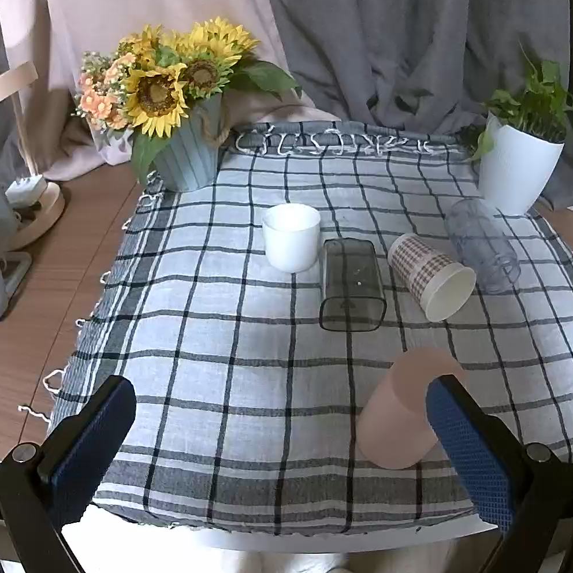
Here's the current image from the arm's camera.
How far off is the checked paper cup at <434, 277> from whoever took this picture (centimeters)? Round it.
34 cm
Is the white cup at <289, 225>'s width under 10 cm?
yes
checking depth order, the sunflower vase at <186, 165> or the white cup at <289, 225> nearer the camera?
the white cup
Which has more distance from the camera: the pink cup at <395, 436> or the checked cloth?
the checked cloth
